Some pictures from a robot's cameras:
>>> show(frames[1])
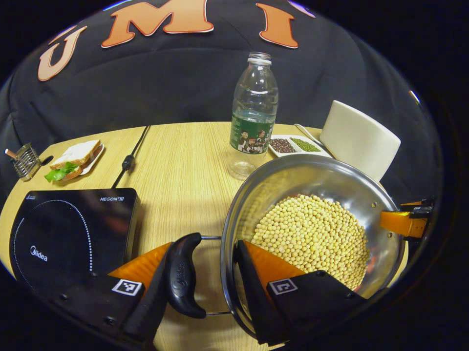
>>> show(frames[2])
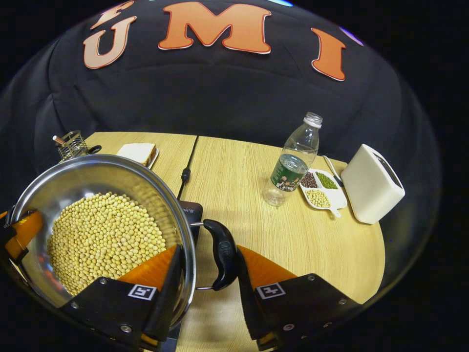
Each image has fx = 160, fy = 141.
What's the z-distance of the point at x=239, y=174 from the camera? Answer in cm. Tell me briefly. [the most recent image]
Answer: The depth is 41.8 centimetres.
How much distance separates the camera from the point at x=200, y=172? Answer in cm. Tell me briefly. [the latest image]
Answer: Roughly 39.3 centimetres from the viewpoint.
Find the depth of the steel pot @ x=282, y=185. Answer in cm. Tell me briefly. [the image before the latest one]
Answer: I'd estimate 20.5 centimetres.
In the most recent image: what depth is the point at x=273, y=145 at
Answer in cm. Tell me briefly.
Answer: 64.5 centimetres or so.
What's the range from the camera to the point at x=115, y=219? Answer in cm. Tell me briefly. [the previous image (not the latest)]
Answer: It's 12.7 centimetres away.
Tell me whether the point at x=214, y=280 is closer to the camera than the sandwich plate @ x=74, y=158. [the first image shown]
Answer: Yes.
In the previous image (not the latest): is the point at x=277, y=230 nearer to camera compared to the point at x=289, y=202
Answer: Yes.
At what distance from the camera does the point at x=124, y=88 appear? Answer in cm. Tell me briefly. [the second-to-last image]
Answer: That's 33.8 centimetres.
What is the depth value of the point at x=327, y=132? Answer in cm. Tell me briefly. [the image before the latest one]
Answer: I'd estimate 37.7 centimetres.
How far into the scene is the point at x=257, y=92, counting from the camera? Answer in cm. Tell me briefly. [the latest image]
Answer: About 47.8 centimetres.
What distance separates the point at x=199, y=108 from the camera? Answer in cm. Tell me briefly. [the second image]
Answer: 48.9 centimetres.
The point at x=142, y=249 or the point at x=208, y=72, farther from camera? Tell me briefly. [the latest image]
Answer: The point at x=208, y=72 is further away.
